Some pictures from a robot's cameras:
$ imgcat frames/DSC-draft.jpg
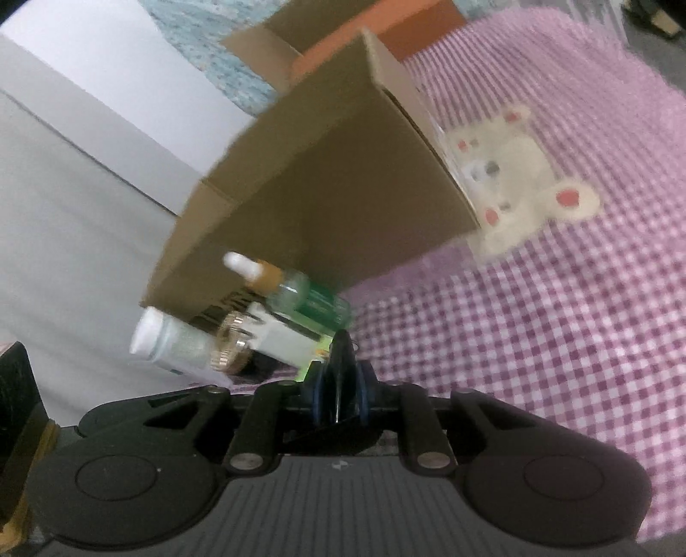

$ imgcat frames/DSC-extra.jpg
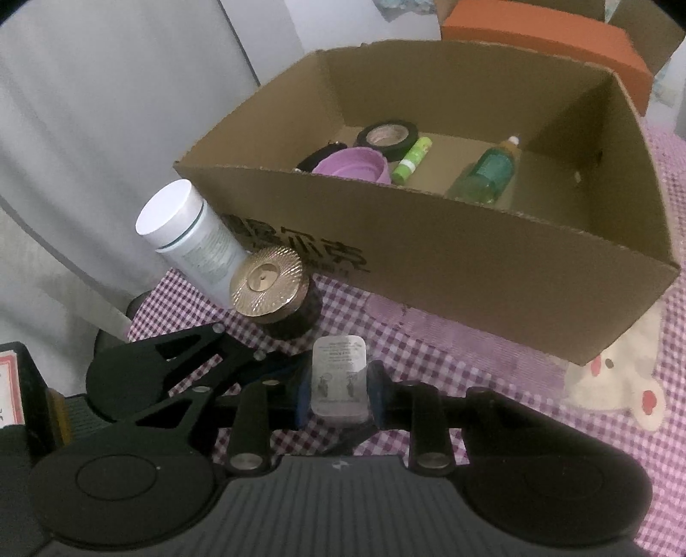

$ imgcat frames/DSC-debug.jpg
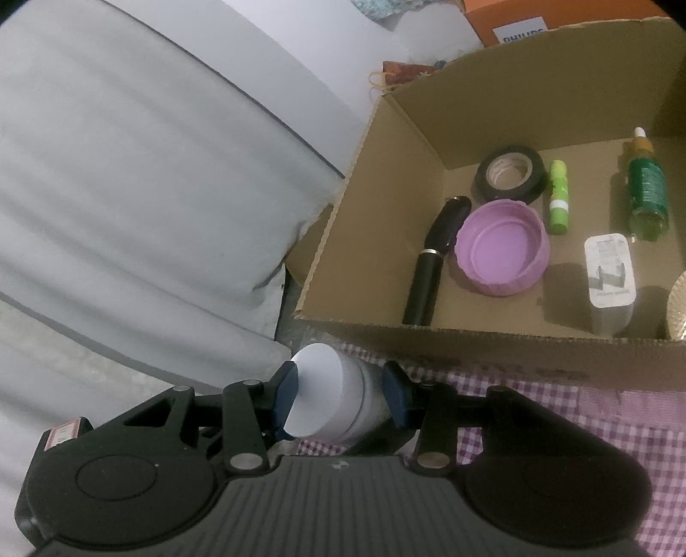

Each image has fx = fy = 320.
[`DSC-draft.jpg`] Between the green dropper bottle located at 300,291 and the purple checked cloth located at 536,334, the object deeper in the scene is the green dropper bottle.
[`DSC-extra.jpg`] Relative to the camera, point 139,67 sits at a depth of 0.698 metres.
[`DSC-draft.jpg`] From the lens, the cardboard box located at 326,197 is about 0.179 metres away.
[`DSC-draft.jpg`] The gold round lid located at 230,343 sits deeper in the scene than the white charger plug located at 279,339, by 0.034 metres.
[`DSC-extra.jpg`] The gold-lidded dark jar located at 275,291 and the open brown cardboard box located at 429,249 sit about 0.105 metres from each other.
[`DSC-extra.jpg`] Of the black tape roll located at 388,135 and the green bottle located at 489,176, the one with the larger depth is the black tape roll.
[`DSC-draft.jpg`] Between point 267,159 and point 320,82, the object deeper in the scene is point 267,159.
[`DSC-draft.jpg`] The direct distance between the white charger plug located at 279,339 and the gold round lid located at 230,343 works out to 0.062 metres.
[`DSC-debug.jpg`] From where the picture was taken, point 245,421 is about 0.073 metres away.
